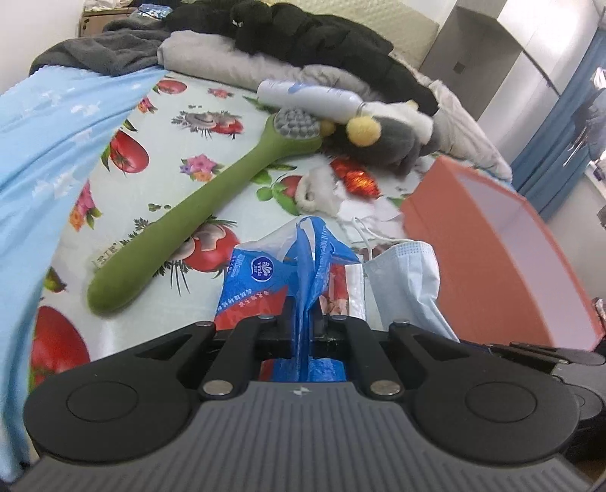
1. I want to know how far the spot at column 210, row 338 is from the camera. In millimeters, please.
Around 88 millimeters.
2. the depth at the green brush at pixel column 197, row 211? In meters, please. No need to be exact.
Around 0.28 meters.
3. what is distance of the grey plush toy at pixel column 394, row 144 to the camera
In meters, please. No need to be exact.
Around 0.44 meters.
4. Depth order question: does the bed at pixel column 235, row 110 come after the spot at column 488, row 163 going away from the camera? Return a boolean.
False
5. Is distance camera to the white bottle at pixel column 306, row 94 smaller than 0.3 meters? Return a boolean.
False
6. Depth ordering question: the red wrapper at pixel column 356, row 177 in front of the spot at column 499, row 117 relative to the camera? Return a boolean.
True
